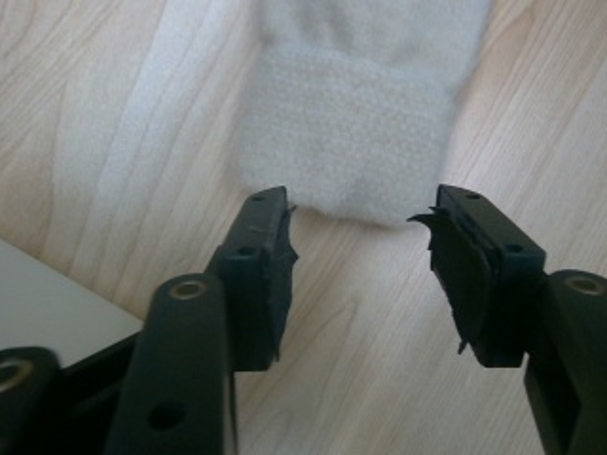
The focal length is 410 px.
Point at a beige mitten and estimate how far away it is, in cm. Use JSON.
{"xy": [361, 71], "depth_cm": 16.3}
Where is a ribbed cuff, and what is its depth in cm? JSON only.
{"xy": [346, 127], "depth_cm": 15.7}
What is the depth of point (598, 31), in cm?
17.8
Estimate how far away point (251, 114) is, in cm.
15.9
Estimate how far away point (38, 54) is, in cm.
15.1
